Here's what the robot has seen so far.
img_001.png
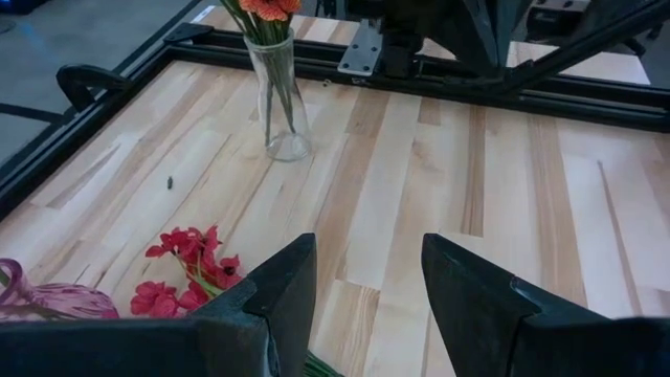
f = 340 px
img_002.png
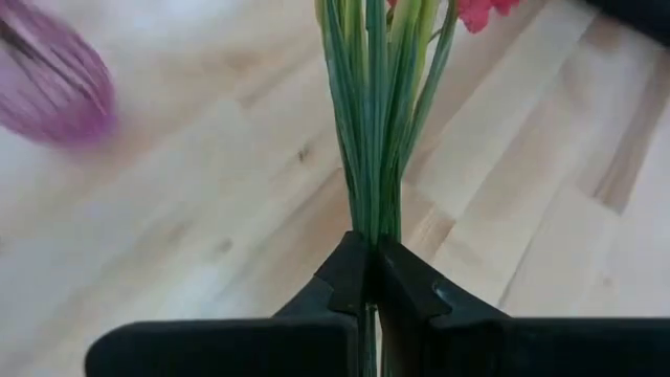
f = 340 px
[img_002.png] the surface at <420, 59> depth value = 11 cm
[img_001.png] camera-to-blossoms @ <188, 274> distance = 29 cm
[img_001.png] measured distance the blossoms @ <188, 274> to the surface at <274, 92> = 19 cm
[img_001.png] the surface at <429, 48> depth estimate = 55 cm
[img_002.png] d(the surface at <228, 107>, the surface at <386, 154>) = 15 cm
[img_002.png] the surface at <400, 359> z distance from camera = 8 cm
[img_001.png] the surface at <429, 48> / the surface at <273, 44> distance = 34 cm
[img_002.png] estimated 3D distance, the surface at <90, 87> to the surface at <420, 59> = 18 cm
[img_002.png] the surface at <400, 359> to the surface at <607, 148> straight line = 27 cm
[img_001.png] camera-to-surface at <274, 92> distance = 34 cm
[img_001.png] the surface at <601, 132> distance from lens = 43 cm
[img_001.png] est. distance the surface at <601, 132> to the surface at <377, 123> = 29 cm
